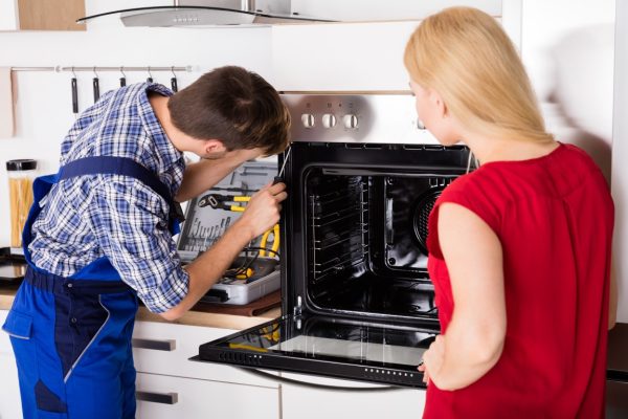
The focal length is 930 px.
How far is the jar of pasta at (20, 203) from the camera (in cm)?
279.5
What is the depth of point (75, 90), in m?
2.721
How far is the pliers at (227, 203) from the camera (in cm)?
232.4
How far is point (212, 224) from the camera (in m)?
2.438
